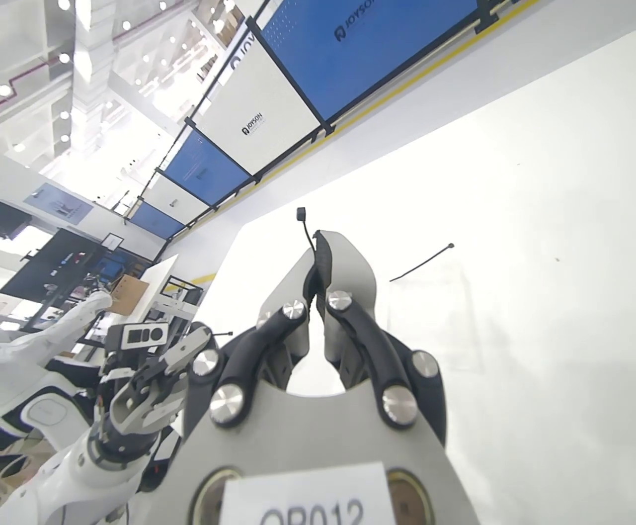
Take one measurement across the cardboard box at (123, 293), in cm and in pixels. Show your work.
Physical size ≈ 14.9 cm
Edges: (115, 288), (137, 302)
Apparent size = √((137 - 115)² + (302 - 288)²) = 26 px
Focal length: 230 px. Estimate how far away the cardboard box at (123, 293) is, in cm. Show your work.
Distance from the camera = focal length × physical size / apparent size = 230 × 14.9 / 26 = 131.8 cm
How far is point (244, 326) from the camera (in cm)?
47.8
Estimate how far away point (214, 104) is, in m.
2.30
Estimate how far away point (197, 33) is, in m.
4.20
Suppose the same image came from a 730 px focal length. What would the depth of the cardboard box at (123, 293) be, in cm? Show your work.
Distance from the camera = focal length × physical size / apparent size = 730 × 14.9 / 26 = 418.3 cm
